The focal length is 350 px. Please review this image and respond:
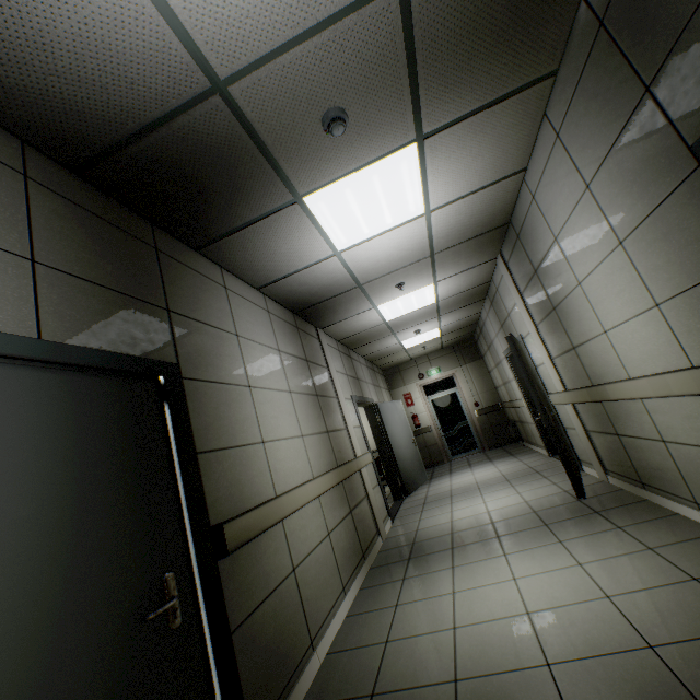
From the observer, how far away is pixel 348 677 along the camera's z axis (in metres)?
2.27

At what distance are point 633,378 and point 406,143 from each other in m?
2.58

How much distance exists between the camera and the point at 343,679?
88.9 inches

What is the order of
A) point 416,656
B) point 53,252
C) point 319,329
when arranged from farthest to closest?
1. point 319,329
2. point 416,656
3. point 53,252

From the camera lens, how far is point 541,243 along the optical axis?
12.0ft

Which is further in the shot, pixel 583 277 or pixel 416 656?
pixel 583 277

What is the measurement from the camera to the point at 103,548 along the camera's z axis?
143 cm

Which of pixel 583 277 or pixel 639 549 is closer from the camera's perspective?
pixel 639 549

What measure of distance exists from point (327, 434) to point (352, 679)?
242cm

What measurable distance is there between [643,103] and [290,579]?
12.0 ft

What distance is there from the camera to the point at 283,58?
1.78 m

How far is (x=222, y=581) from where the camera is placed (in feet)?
6.44

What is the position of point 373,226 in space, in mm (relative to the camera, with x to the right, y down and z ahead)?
(232, -1214, 3453)

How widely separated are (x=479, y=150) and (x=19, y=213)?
10.0 feet

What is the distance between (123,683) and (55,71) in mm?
2534

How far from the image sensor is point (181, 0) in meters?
1.45

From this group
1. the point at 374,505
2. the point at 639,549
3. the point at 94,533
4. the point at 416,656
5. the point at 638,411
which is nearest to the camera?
the point at 94,533

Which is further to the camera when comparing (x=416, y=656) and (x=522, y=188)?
(x=522, y=188)

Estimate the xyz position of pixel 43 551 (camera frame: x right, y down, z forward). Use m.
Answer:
(-1.08, 0.71, 1.24)

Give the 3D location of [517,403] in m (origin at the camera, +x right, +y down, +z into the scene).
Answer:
(3.71, 1.17, 7.73)

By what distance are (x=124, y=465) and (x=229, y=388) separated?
111 cm

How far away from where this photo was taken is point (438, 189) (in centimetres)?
321

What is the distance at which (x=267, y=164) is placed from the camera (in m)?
2.36
